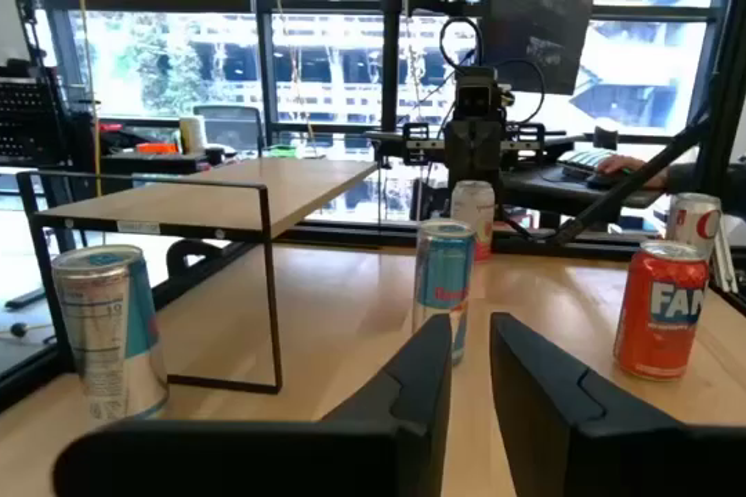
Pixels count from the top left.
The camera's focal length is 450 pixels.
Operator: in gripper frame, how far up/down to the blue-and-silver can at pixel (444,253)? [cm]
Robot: down by 7.4
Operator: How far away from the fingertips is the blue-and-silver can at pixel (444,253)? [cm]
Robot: 27.1
